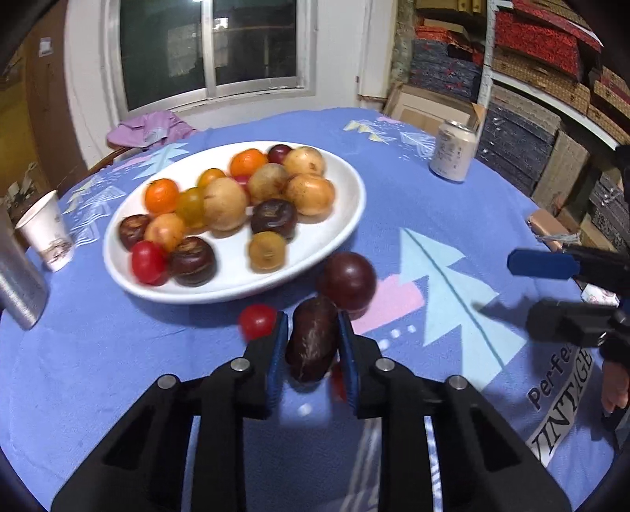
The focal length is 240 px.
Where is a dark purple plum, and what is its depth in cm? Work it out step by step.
Location: (348, 280)
Edges: (326, 261), (372, 301)
Size in the image = √((372 − 326)² + (301 − 261)²) = 61 px
Physical size ≈ 3.9 cm
Depth = focal length × physical size / size in the image = 240 × 3.9 / 61 = 15.3 cm
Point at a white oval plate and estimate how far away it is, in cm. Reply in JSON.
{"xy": [343, 232], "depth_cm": 16.1}
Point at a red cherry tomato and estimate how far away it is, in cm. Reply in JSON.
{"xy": [256, 320], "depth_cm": 13.0}
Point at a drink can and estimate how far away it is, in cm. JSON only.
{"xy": [452, 151], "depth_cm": 28.5}
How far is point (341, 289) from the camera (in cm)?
14.1
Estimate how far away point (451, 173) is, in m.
0.308
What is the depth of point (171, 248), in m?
0.167
